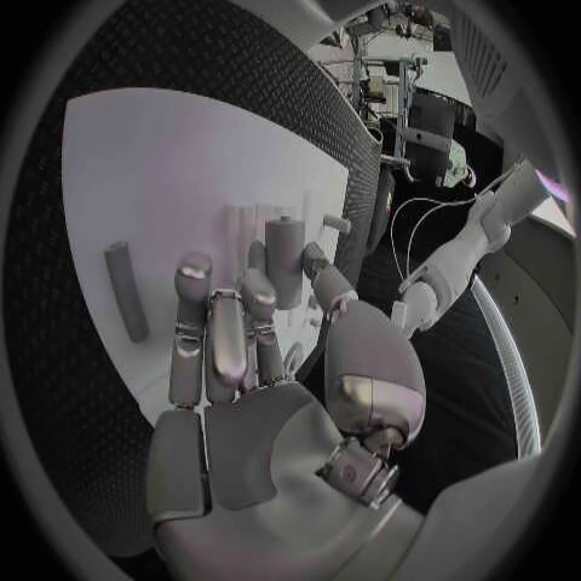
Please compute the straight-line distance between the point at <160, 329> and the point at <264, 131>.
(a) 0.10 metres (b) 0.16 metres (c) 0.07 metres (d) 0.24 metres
b
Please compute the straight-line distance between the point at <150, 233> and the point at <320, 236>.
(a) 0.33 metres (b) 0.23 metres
b
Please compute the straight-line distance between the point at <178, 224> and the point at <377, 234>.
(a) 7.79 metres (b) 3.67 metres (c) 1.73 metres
c
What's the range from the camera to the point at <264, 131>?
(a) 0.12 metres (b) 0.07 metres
a
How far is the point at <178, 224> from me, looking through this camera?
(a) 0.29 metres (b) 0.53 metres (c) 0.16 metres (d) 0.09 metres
d
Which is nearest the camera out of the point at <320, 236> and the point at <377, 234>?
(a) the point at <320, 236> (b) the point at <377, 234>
a
